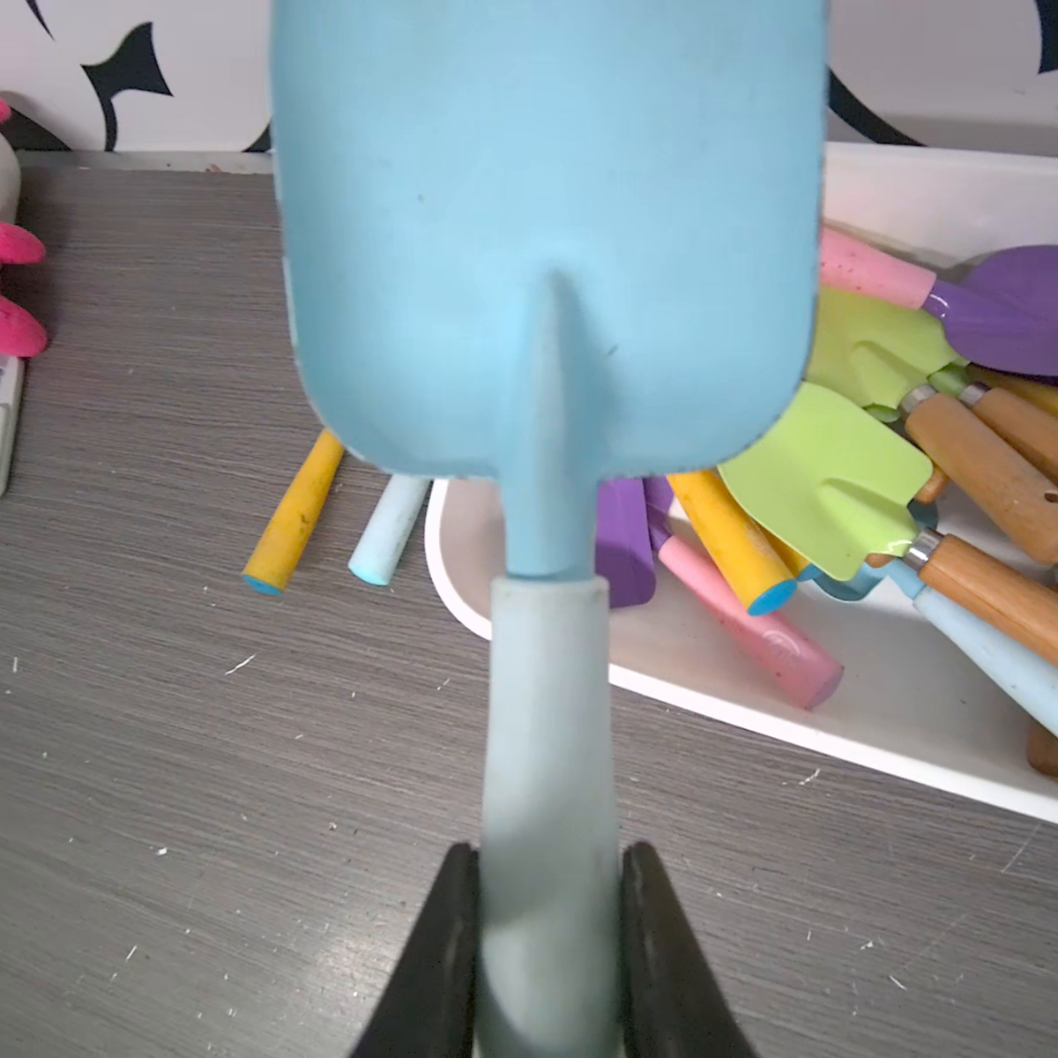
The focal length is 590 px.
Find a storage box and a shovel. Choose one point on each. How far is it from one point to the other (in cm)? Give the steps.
Storage box: pixel (919, 189), depth: about 27.6 cm
Shovel: pixel (1054, 310), depth: about 25.7 cm
Gap in the image plane: about 7.6 cm
Depth gap = 27.6 - 25.7 = 1.9 cm
Straight-line distance = sqrt(gap in the image plane^2 + depth gap^2) = sqrt(7.6^2 + 1.9^2) = 7.8 cm
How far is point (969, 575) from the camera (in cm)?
24.2
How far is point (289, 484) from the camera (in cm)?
40.1
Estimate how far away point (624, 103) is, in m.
0.088
